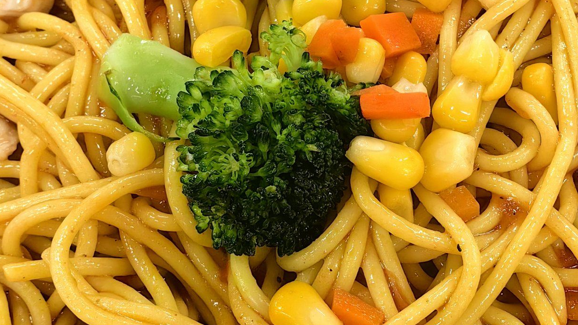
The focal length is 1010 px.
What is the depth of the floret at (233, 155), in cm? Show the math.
Endpoints: (117, 113), (362, 115)
Real span ~ 4.3 cm
Apparent span = sqrt((362 - 117)**2 + (115 - 113)**2) = 245 px
Distance from the camera = focal length * real span / apparent span = 1010 * 4.3 / 245 = 17.7 cm
